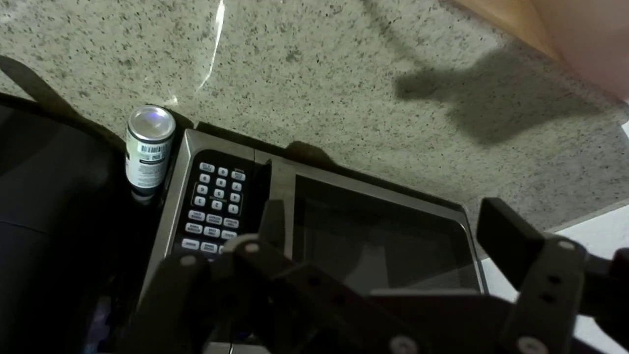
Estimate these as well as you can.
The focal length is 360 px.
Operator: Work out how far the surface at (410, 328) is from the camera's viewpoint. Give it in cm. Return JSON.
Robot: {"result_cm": 7.4}
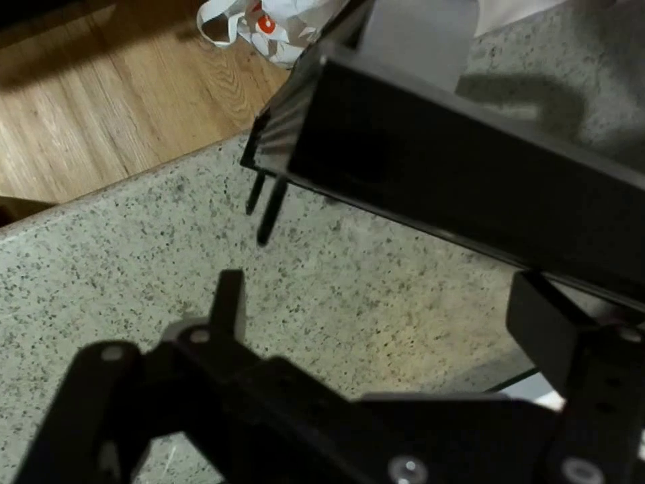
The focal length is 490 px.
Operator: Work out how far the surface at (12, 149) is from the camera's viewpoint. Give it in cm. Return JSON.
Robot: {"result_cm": 110.9}
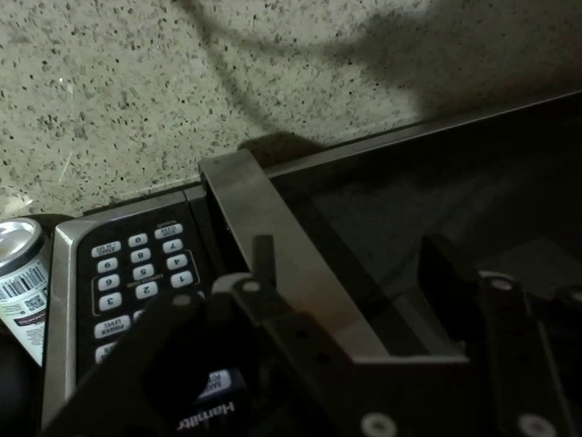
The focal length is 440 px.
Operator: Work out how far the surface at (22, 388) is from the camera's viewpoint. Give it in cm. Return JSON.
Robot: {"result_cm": 32.2}
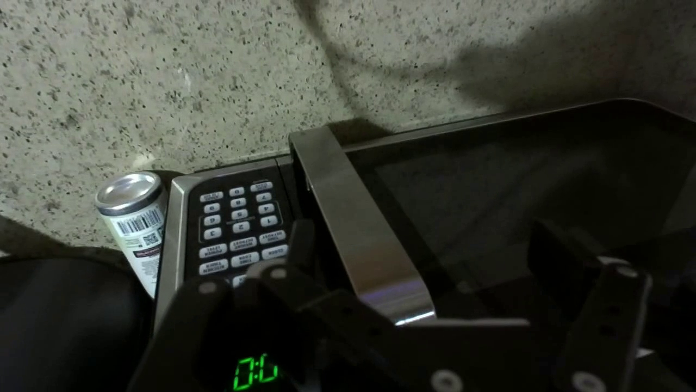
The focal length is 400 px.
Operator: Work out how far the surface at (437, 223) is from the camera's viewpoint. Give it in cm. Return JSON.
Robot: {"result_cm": 26.0}
